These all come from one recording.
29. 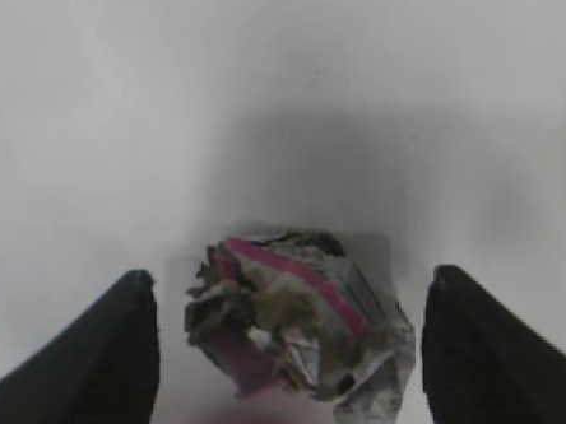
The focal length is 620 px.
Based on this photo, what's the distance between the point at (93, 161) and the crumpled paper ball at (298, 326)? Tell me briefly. Roughly 6 centimeters.
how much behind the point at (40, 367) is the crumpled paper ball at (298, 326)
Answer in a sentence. I'd say 2 centimeters.
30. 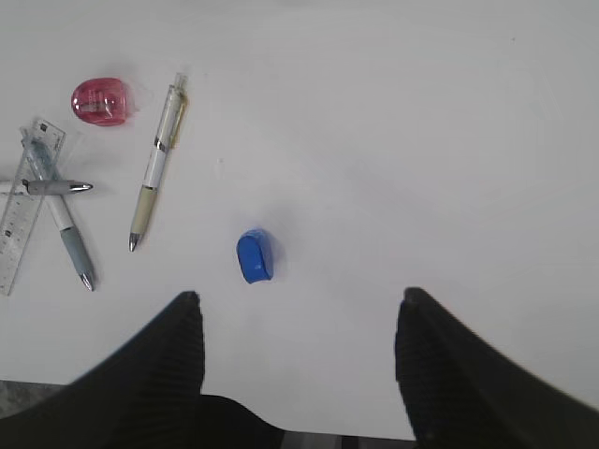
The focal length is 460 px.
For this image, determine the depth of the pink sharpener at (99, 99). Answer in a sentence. That's 37 centimeters.
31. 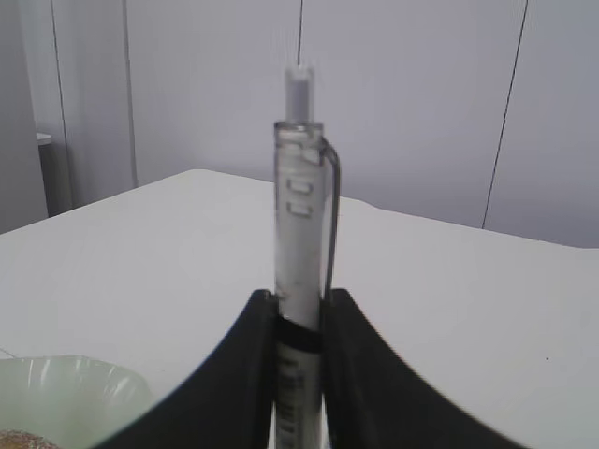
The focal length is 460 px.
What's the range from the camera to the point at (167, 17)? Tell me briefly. 102 centimeters or so.
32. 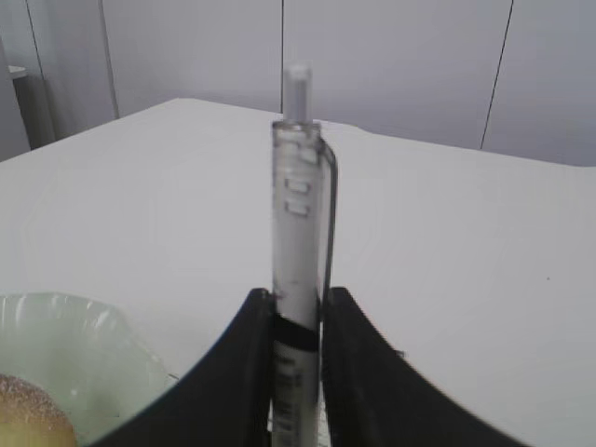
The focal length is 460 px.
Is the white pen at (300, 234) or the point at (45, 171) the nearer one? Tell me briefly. Going with the white pen at (300, 234).
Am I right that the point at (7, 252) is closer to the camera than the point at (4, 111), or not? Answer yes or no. Yes
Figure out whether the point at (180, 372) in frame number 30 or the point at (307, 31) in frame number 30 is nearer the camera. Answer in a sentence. It looks like the point at (180, 372) in frame number 30 is nearer.
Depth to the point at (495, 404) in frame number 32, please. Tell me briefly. Close to 32 centimeters.
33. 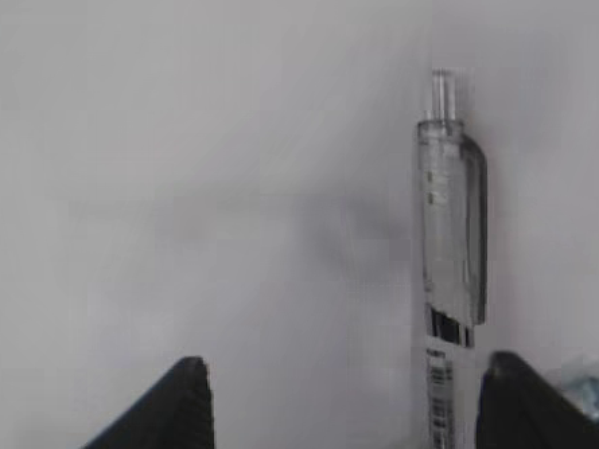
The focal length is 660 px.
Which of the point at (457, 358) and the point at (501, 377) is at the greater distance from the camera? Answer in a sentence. The point at (457, 358) is farther.
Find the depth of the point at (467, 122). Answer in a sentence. The depth is 15 centimeters.
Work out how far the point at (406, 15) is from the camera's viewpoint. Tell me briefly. Around 15 centimeters.
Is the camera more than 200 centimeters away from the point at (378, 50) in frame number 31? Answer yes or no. No
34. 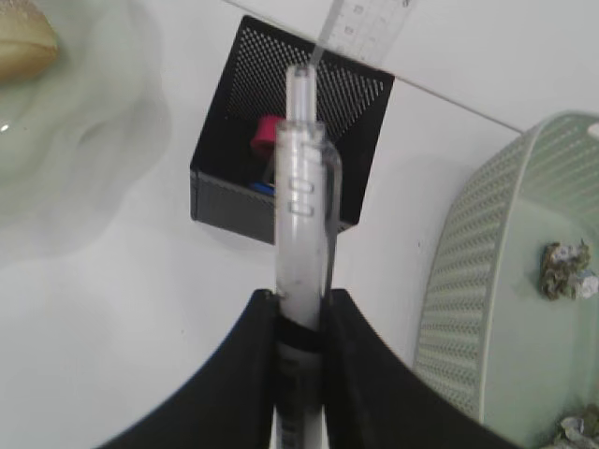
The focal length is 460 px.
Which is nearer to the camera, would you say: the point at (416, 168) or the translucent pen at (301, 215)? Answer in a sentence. That's the translucent pen at (301, 215).
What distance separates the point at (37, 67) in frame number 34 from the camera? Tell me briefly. Around 25 centimeters.
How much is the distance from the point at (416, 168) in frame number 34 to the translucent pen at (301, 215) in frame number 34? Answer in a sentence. The distance is about 24 centimeters.
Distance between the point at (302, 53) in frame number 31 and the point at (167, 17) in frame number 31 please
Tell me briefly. 33 centimeters or so.
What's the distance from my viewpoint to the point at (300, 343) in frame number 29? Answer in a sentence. I'd estimate 11 centimeters.
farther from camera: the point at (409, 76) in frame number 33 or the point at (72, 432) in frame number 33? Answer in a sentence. The point at (72, 432) in frame number 33 is further away.
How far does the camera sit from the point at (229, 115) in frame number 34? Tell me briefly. About 28 centimeters from the camera.
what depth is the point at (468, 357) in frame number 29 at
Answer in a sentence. I'd say 10 centimeters.
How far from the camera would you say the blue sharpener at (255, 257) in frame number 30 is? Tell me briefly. About 33 centimeters from the camera.
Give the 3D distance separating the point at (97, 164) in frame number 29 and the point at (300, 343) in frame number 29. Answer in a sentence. The distance is about 6 centimeters.
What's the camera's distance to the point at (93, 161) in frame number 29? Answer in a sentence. It's roughly 13 centimeters from the lens.
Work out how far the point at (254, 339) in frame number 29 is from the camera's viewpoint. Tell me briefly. Maybe 12 centimeters.
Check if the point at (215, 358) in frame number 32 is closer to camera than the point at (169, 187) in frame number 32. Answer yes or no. Yes
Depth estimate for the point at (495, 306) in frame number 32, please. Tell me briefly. Somewhere near 41 centimeters.
